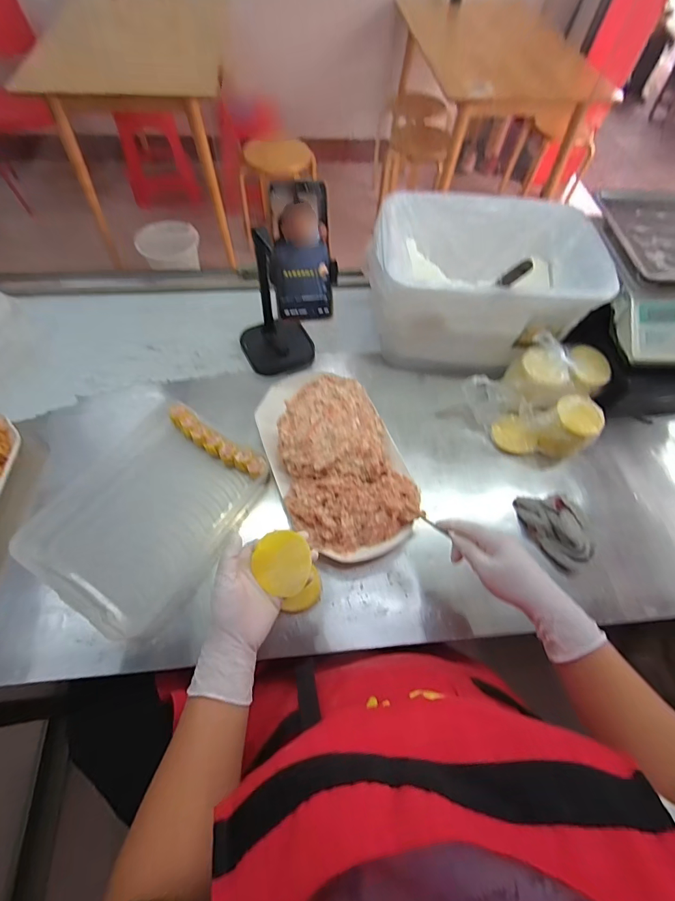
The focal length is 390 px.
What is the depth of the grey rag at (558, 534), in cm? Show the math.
Edges: (517, 497), (580, 566)
True size across the view ~ 13.9 cm
Size in the image = sqrt((580 - 517)**2 + (566 - 497)**2) = 93 px
Depth = focal length * true size / size in the image = 390 * 13.9 / 93 = 58.3 cm
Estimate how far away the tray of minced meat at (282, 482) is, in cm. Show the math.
Edges: (298, 373), (376, 560)
True size across the view ~ 31.0 cm
Size in the image = sqrt((376 - 298)**2 + (560 - 373)**2) = 203 px
Depth = focal length * true size / size in the image = 390 * 31.0 / 203 = 59.6 cm
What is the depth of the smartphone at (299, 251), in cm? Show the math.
Edges: (303, 180), (305, 320)
True size across the view ~ 18.1 cm
Size in the image = sqrt((305 - 303)**2 + (320 - 180)**2) = 140 px
Depth = focal length * true size / size in the image = 390 * 18.1 / 140 = 50.4 cm
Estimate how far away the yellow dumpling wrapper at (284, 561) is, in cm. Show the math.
Edges: (281, 529), (281, 601)
True size across the view ~ 8.1 cm
Size in the image = 601 - 529 = 72 px
Depth = focal length * true size / size in the image = 390 * 8.1 / 72 = 43.9 cm
